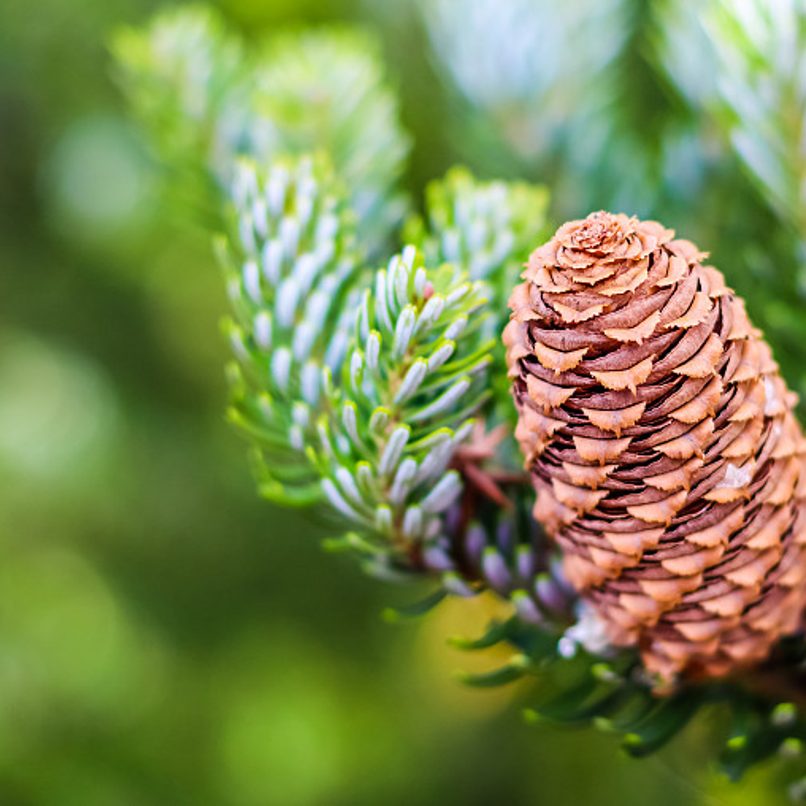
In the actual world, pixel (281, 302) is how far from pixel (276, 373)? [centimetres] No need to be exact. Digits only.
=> 1
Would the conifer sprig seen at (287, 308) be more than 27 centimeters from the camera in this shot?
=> no
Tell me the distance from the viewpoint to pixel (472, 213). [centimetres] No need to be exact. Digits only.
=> 20
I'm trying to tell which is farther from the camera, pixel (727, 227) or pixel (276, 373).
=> pixel (727, 227)
